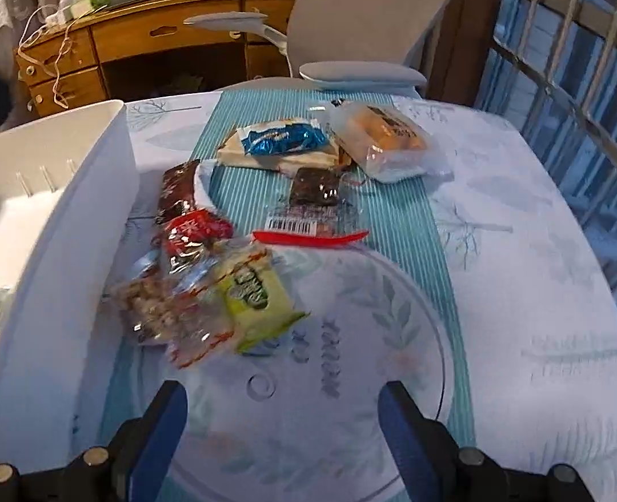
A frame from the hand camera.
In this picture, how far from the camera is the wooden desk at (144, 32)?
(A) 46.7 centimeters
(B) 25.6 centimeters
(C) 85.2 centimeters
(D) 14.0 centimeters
C
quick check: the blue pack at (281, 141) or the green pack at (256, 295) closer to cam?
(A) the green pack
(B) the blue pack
A
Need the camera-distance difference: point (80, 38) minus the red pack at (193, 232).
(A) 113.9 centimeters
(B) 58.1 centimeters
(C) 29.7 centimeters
B
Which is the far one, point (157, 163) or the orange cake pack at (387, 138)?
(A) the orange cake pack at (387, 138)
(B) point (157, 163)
B
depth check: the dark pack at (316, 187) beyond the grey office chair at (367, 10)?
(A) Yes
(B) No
B
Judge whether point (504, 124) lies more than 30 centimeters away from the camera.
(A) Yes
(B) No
A
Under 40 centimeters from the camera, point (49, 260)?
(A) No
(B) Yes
B
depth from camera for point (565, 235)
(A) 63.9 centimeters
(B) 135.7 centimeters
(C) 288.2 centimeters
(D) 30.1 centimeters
D
